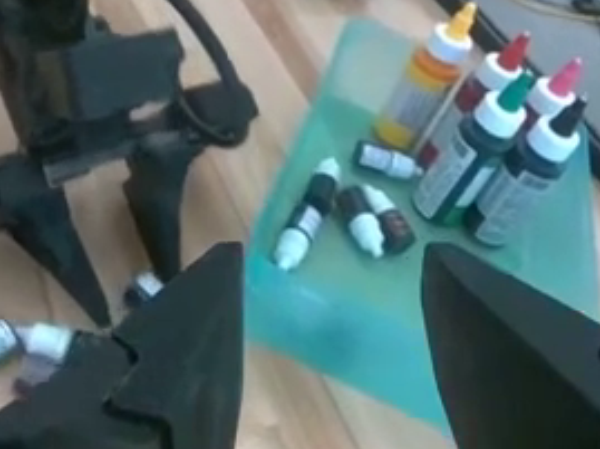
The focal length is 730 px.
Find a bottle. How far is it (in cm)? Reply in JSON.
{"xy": [534, 164], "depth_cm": 43.8}
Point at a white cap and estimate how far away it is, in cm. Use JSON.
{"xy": [498, 119], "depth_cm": 43.0}
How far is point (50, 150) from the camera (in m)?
0.34
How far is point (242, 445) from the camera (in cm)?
33.5
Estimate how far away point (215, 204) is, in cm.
44.0
